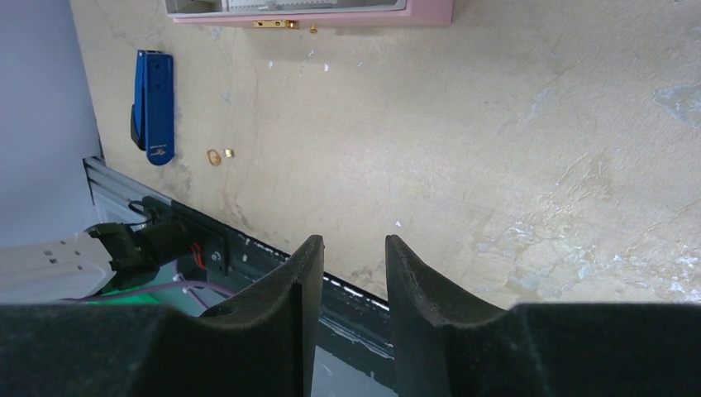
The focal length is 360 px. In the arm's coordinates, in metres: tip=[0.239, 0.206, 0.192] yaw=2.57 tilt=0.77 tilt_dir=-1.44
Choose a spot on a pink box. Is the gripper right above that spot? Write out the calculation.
Pink box: at (424, 16)
Going straight down, the gripper lands at: (473, 159)
Error right in the picture ≈ -0.024 m
Error up in the picture ≈ 0.101 m
Picture right, in the arm's axes = (cos(yaw), sin(yaw)) = (cos(2.57), sin(2.57)) = (-0.841, 0.541)
Picture up, in the arm's axes = (-sin(yaw), cos(yaw)) = (-0.541, -0.841)
Move = error right × picture right + error up × picture up = -0.024 × (-0.841, 0.541) + 0.101 × (-0.541, -0.841) = (-0.034, -0.098) m
Target = tip + move = (0.239, 0.206) + (-0.034, -0.098) = (0.205, 0.108) m
Distance to move = √((-0.034)² + (-0.098)²) = 0.104 m
Lined up (within 0.02 m)? 0.104 ≥ 0.02, so no
